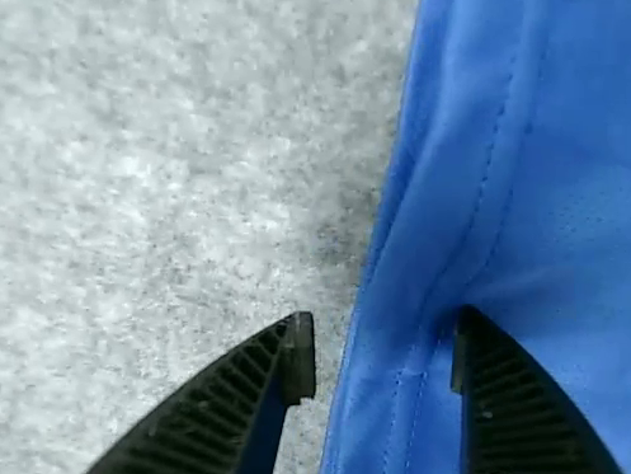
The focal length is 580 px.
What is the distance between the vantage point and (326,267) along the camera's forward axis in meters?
0.13

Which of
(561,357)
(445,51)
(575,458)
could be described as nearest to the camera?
(575,458)

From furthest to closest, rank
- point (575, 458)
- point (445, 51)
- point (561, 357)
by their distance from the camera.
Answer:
point (561, 357) → point (445, 51) → point (575, 458)

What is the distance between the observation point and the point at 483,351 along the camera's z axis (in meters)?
0.11

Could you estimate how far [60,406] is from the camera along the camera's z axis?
14.5 centimetres

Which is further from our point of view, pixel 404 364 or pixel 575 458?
pixel 404 364

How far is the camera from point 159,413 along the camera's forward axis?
9.6 cm

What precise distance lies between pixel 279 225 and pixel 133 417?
0.07m

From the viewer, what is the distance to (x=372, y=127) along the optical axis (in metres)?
0.11

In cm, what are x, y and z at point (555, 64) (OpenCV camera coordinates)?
(4.4, -3.2, 10.5)

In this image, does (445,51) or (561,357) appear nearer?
(445,51)

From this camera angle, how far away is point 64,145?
0.12m

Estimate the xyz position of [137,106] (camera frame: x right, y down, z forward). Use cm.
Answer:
(-3.4, -2.5, 11.3)

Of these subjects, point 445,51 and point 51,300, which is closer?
point 445,51

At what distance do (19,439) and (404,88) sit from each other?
0.420 feet

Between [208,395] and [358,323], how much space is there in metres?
0.04

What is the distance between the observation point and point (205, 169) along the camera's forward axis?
11.8cm

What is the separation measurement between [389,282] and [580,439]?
47mm

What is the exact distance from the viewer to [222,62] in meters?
0.11

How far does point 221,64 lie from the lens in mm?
110

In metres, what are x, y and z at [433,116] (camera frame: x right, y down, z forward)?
(0.022, -0.023, 0.109)

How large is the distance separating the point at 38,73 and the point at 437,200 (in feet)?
0.26

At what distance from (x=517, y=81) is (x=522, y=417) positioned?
59 millimetres
